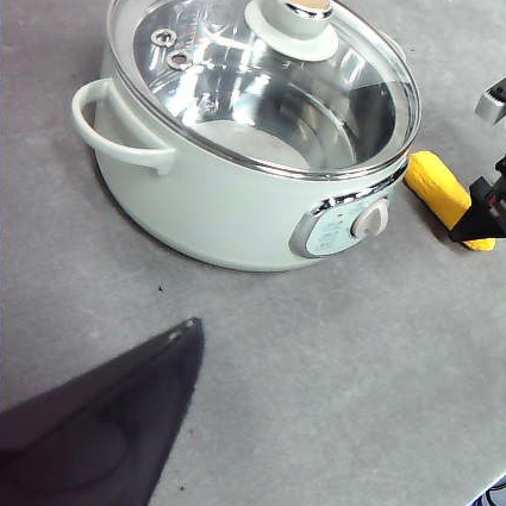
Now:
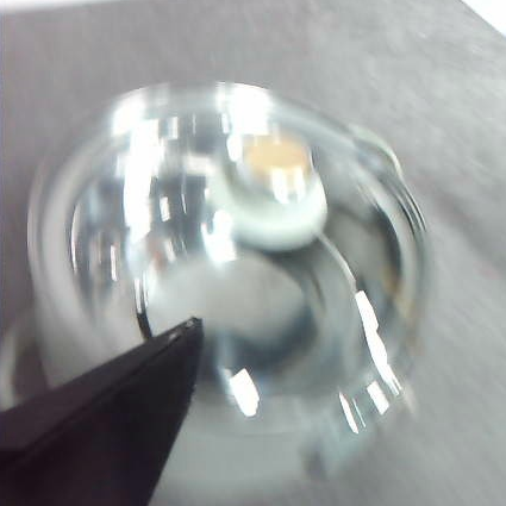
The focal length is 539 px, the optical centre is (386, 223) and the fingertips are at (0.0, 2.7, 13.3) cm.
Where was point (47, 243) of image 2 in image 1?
[119, 35]
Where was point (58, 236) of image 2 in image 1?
[128, 34]
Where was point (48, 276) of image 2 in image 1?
[119, 55]
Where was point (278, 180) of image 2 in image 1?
[302, 12]
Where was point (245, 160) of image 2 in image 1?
out of view
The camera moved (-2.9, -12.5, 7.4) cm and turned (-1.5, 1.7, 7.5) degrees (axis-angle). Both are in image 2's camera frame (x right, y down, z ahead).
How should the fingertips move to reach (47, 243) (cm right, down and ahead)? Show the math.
Same point in image 1: (119, 35)
Lens distortion: small
Corrected for the turn = (119, 35) rotated by (1.5, -1.7, -7.5) degrees = (72, 54)
Disparity in y = 54 - 243 = -189 px
Pixels from centre = 54 - 223 = -169 px
Depth = (focal length * move down - pixels from centre * move ahead) / disparity = (539 * (-12.5) - (-169) * 7.4) / (-189) = (-6737.5 - (-1250.6)) / (-189) = -5486.9 / (-189) = 29.0 cm
Right of the camera = (x - centre x) * depth / focal length = (47 - 386) * 29.0 / 539 = -18.2 cm
Down from the camera = (y - centre y) * depth / focal length = (243 - 223) * 29.0 / 539 = 1.1 cm
From the fingertips = (right, down, depth) - fingertips = (-18.2, 1.1, 29.0) - (0.0, 2.7, 13.3) = (-18.2, -1.6, 15.7) cm
Is that point where the fingertips would close? no
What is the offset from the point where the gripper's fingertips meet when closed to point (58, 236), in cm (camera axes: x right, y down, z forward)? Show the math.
Same point in image 1: (128, 34)
Lens distortion: small
Corrected for the turn = (128, 34) rotated by (1.5, -1.7, -7.5) degrees = (82, 52)
Disparity in y = 52 - 236 = -184 px
Pixels from centre = 52 - 223 = -171 px
Depth = (focal length * move down - pixels from centre * move ahead) / disparity = (539 * (-12.5) - (-171) * 7.4) / (-184) = (-6737.5 - (-1265.4)) / (-184) = -5472.1 / (-184) = 29.7 cm
Right of the camera ≈ -17.9 cm
Down from the camera ≈ 0.7 cm
From the fingertips = (right, down, depth) - fingertips = (-17.9, 0.7, 29.7) - (0.0, 2.7, 13.3) = (-17.9, -2.0, 16.4) cm
Is that point where the fingertips would close? no
